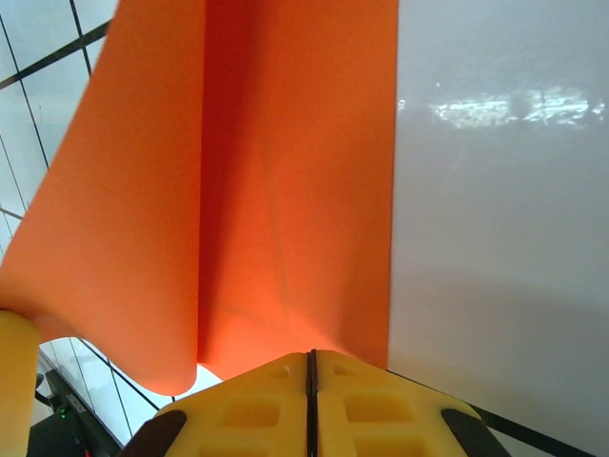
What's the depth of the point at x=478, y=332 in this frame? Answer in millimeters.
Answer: The depth is 74 millimeters.
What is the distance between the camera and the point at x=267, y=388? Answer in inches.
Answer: The camera is 2.8 inches from the point at x=267, y=388.
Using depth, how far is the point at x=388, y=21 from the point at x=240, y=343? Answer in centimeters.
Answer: I'd say 11.3 centimeters.
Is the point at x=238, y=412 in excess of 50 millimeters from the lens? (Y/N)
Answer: Y
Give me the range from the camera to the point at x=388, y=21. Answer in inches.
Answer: About 2.7 inches from the camera.
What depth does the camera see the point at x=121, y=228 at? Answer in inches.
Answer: Maybe 3.9 inches.
